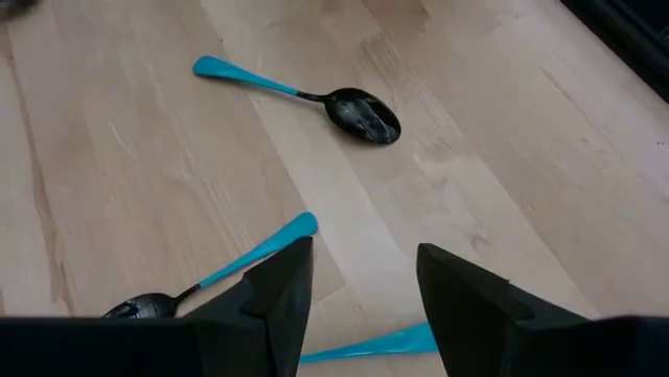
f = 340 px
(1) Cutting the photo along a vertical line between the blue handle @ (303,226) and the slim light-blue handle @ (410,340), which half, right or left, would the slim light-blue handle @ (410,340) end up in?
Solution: right
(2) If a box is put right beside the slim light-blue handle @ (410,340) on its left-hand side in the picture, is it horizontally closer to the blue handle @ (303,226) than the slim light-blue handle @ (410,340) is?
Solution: yes
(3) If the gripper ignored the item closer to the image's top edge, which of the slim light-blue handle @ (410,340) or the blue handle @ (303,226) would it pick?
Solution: the slim light-blue handle
